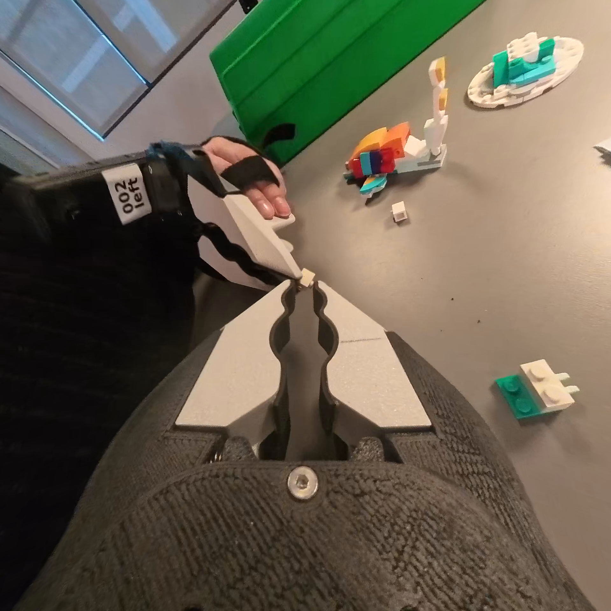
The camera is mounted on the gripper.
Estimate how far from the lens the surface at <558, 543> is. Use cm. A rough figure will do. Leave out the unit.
9
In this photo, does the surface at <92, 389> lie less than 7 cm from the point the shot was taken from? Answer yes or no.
no
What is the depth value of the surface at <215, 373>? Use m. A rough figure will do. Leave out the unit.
0.08
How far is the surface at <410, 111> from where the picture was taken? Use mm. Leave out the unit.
238
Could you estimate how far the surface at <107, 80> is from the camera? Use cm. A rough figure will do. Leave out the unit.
213
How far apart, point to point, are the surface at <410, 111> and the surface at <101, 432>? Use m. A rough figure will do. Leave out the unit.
0.35
